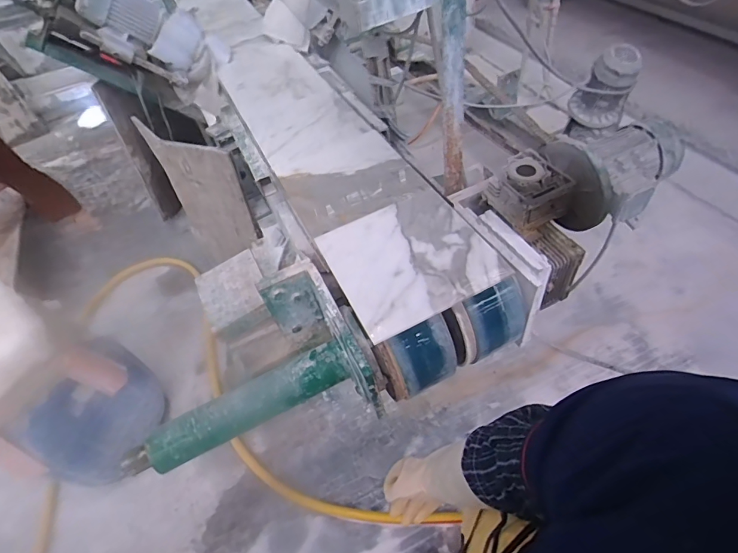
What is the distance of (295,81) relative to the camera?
1371mm

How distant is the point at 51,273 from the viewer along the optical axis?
2.12m

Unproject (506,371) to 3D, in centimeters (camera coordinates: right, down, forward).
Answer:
(47.9, 33.1, 144.3)

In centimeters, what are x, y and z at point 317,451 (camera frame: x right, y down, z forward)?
(-17.1, 58.3, 139.3)

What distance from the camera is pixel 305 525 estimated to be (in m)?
1.23

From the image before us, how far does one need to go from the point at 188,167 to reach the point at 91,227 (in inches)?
42.66

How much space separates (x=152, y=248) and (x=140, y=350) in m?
0.65

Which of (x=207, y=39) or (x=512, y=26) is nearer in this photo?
(x=207, y=39)

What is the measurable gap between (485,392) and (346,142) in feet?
3.07

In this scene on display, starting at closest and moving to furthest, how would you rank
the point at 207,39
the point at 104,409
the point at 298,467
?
the point at 104,409 → the point at 298,467 → the point at 207,39

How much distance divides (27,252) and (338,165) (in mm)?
1914

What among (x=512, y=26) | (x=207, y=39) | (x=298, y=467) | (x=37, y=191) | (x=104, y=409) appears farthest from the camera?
(x=512, y=26)

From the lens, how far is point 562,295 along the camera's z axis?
38.44 inches

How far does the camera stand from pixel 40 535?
4.244 feet

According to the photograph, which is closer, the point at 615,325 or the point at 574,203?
the point at 574,203

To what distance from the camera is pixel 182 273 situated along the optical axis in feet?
6.12

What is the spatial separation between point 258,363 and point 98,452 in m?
0.50

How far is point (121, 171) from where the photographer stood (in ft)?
7.82

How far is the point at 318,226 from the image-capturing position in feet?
3.09

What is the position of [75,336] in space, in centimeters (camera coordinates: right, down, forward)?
(-79.9, 16.4, 115.6)

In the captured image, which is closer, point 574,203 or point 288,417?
point 574,203

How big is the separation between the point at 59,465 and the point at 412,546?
99.4 cm

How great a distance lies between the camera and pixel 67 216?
2.11 meters
